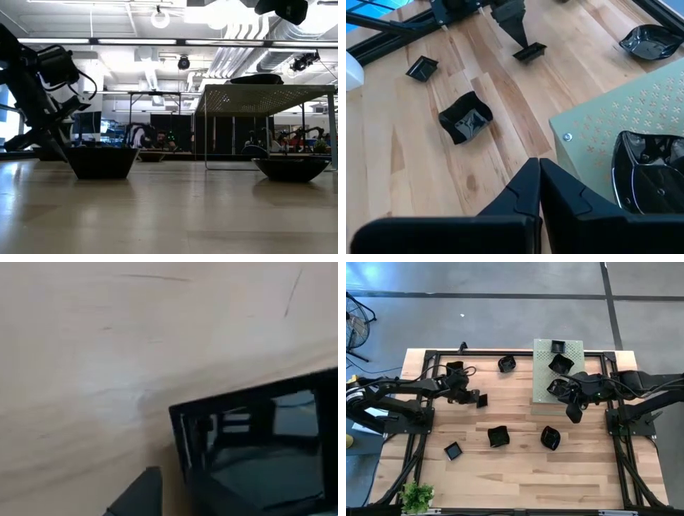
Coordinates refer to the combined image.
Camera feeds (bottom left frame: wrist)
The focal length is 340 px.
the glossy black square dish located at (277,461) sideways distance from gripper	right: 0.034 m
camera range to the glossy black square dish located at (277,461)	0.117 m
